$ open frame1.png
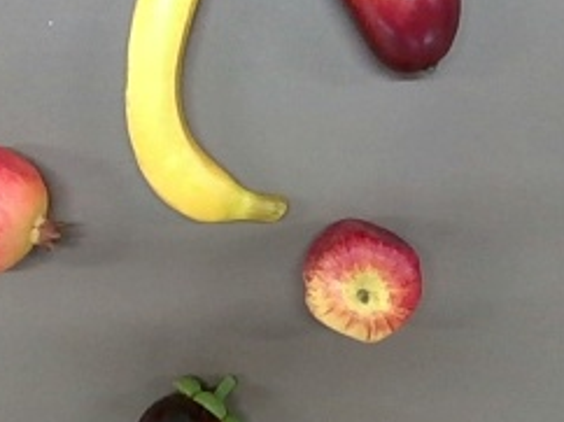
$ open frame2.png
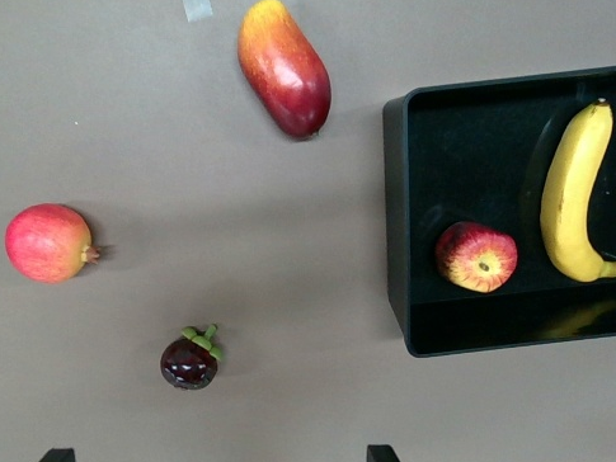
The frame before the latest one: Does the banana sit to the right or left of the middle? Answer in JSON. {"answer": "left"}
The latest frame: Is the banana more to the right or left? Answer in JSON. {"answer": "right"}
